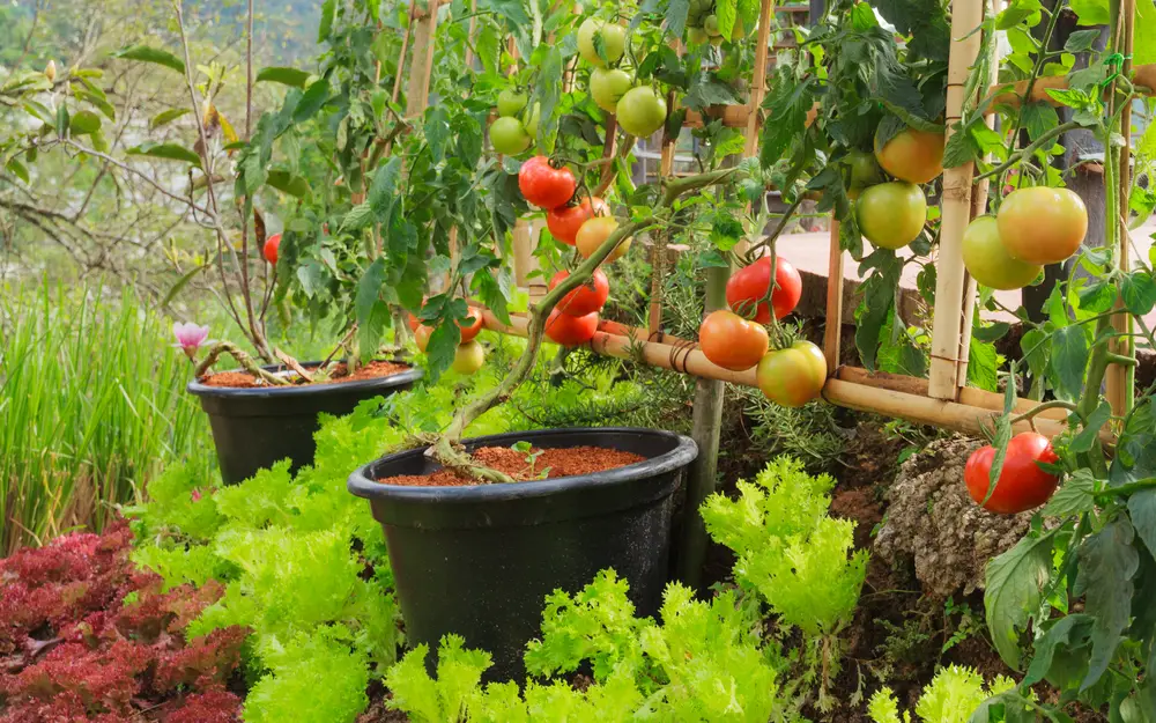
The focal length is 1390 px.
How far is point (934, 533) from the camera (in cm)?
121.1
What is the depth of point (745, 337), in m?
1.232
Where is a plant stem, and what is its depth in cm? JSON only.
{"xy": [538, 331], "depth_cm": 144.3}
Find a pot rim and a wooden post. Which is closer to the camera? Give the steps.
Pot rim: at (533, 486), depth: about 128.8 cm
Wooden post: at (705, 454), depth: about 150.0 cm
Depths: 128.8 < 150.0
Closer: pot rim
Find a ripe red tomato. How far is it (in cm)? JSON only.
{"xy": [1013, 474], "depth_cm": 99.1}
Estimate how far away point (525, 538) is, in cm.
131.9
